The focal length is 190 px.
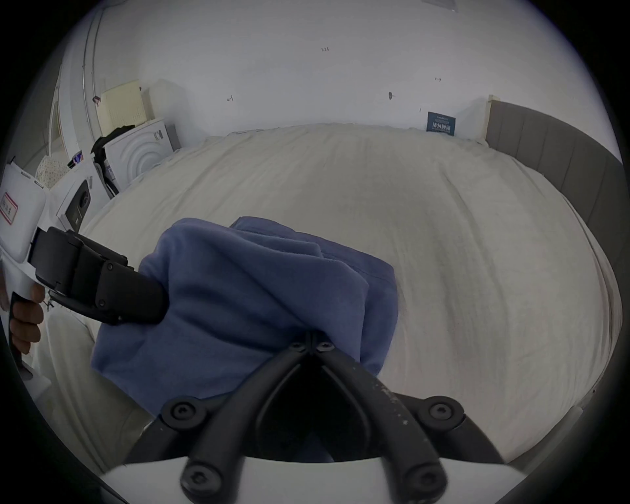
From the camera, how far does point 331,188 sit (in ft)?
0.878

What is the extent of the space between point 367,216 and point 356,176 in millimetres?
115

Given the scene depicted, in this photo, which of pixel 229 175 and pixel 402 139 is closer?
pixel 229 175

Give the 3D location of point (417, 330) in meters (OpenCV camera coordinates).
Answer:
(0.078, 0.059, 0.121)

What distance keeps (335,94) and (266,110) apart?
1.406 ft

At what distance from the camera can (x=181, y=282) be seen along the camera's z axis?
0.121 metres

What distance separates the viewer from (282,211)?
0.239 meters

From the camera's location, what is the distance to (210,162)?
0.466 m

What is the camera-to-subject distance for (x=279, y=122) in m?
0.951

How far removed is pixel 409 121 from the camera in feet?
2.578

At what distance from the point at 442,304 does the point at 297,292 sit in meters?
0.122

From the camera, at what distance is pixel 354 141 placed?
0.452 metres

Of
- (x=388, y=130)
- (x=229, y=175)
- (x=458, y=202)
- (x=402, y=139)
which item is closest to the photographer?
(x=458, y=202)

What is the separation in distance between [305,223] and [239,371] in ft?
0.546

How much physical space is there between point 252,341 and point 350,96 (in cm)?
114.9

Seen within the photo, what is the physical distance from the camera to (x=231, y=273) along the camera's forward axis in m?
0.126

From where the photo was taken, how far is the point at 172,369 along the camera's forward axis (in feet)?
0.306

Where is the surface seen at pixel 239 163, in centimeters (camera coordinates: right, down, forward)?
(-18.6, -21.8, 40.0)

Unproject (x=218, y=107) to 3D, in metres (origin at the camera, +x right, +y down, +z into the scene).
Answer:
(-0.662, -0.997, 0.906)

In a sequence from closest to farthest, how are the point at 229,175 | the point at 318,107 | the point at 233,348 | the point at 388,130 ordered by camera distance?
the point at 233,348
the point at 229,175
the point at 388,130
the point at 318,107

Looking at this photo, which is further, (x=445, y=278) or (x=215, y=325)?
(x=445, y=278)

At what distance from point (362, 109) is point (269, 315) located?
1120mm

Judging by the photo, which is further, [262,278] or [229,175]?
[229,175]
